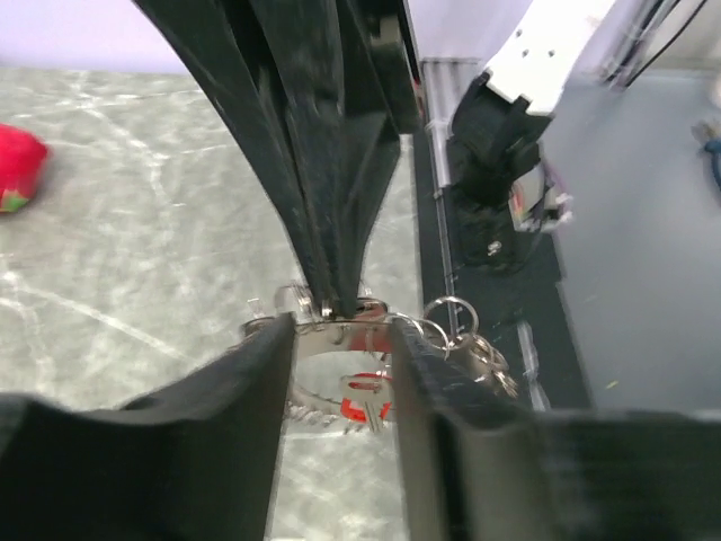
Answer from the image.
Along the viewing direction, how far away is the surface at (110, 27), in mm? Leave out the unit.
650
What distance separates the surface at (184, 273) from the camera, in mm? Leave out the unit.
466
What's the z-distance of the surface at (621, 504) from the camera, in mm? Leave out the unit.
29
Which of the surface at (570, 250) or the surface at (322, 54) is the shorter distance from the camera?
surface at (322, 54)
From this vantage point, how far off is the surface at (546, 254), in mm? Leave out the unit.
488
Is the surface at (211, 308) in excess of 890 millimetres from the lens? Answer yes or no.
No
